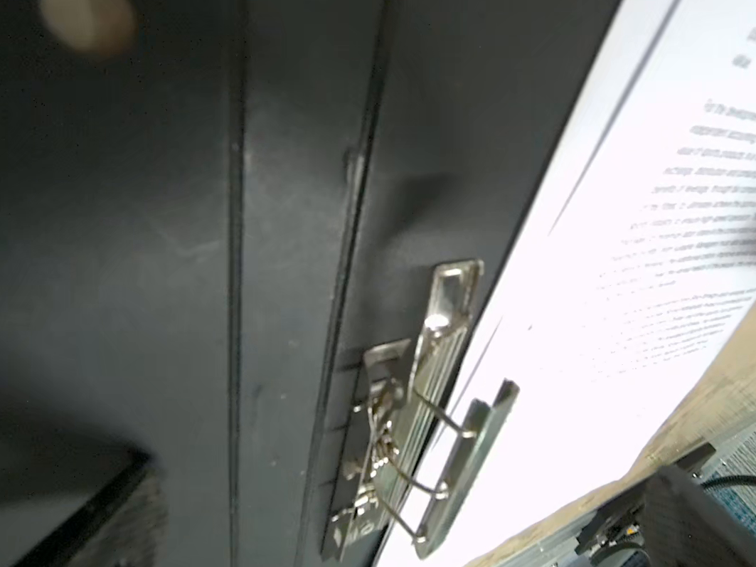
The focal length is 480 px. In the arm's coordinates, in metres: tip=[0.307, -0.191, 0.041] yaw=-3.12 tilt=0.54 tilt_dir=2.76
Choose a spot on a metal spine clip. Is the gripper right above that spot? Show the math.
Metal spine clip: at (405, 383)
Spot straight below the gripper: (359, 386)
Offset right in the image: about 0.012 m
Offset up in the image: about -0.006 m
Image right, in the arm's axes = (cos(yaw), sin(yaw)) = (cos(-3.12), sin(-3.12)) = (-1.000, -0.022)
Image up, in the arm's axes = (-sin(yaw), cos(yaw)) = (0.022, -1.000)
Move = offset right * image right + offset up * image up = 0.012 * (-1.000, -0.022) + (-0.006) * (0.022, -1.000) = (-0.012, 0.006) m
Target = tip + move = (0.307, -0.191) + (-0.012, 0.006) = (0.295, -0.185) m
Distance to move = sqrt((-0.012)^2 + 0.006^2) = 0.013 m
Lined up (within 0.02 m)? 0.013 < 0.02, so yes
